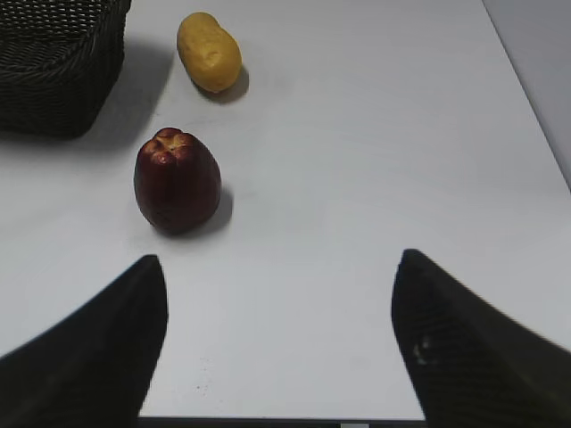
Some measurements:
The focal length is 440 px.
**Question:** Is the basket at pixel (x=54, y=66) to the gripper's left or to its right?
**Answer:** left

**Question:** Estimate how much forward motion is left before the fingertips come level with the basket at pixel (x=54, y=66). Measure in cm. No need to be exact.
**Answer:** about 27 cm

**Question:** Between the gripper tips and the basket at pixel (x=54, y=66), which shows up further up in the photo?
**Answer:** the basket at pixel (x=54, y=66)

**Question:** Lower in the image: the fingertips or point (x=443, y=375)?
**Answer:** point (x=443, y=375)

